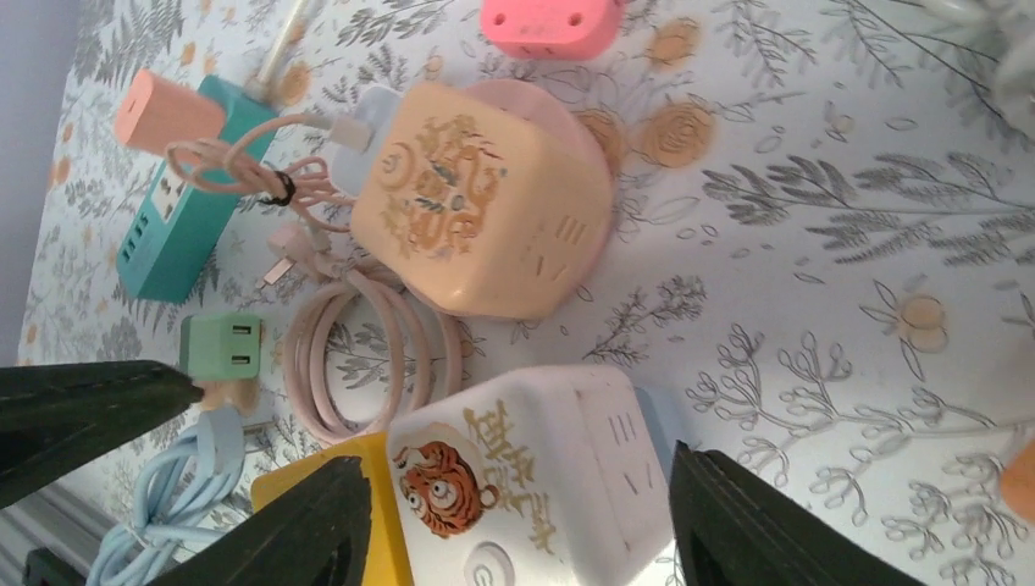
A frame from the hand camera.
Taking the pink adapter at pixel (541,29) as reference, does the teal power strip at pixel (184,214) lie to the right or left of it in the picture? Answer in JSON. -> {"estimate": "left"}
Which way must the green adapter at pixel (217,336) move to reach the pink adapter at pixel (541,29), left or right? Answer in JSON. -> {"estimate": "right"}
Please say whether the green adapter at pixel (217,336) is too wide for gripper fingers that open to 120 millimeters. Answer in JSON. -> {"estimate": false}
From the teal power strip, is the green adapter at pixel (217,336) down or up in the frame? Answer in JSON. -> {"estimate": "down"}
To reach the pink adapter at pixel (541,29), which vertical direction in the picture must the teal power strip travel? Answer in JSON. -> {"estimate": "up"}
